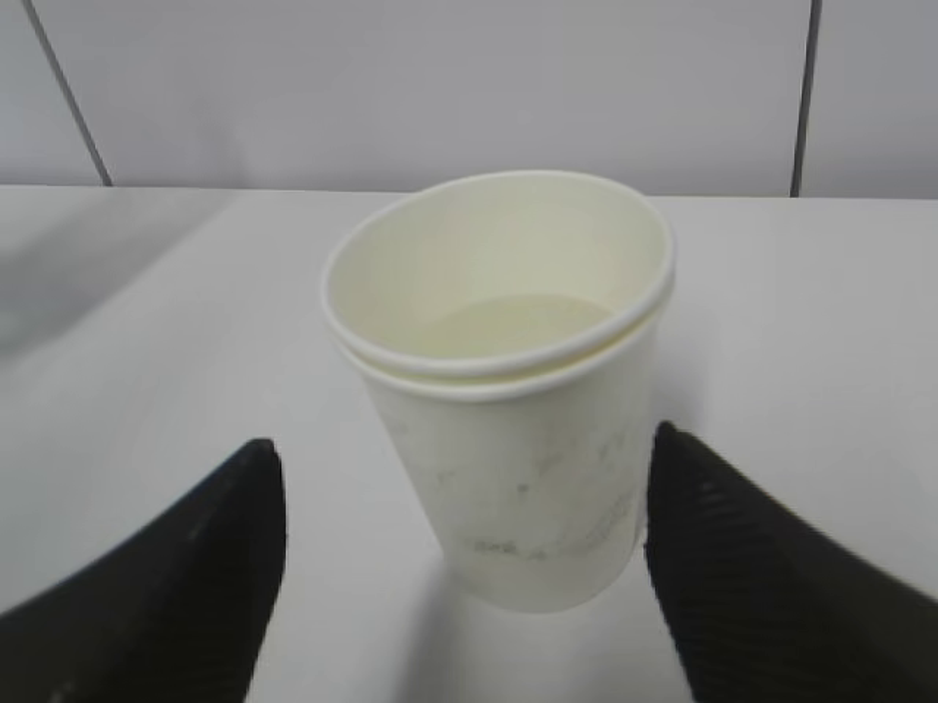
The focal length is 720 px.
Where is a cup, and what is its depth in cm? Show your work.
Position in the image: (493, 306)
Edge pixels: (451, 183), (634, 545)
Span in pixels = √((634 − 451)² + (545 − 183)²) = 406 px
Real span ≈ 10.2 cm
Distance from the camera = focal length × real span ÷ span in pixels = 720 × 10.2 ÷ 406 = 18.1 cm
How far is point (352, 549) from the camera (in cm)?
20.2
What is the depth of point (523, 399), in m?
0.127
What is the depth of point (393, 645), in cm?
17.7
